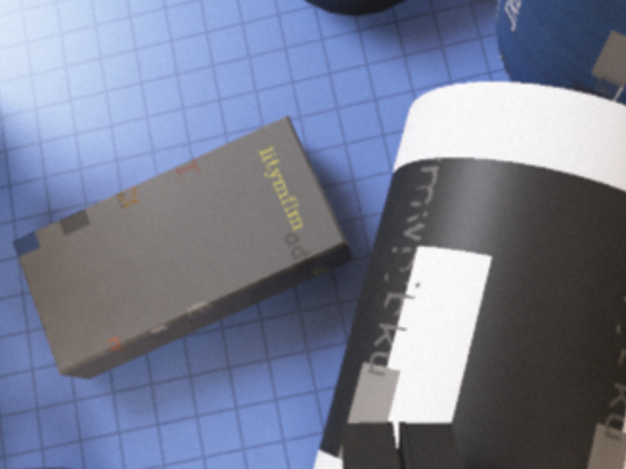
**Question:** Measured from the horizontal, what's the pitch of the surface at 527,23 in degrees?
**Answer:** 90

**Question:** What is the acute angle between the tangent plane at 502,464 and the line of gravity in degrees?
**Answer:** 86

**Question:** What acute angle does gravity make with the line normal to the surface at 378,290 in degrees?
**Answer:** 60

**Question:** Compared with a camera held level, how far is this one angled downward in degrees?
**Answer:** 76

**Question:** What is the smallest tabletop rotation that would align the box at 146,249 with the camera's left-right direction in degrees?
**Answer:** 24

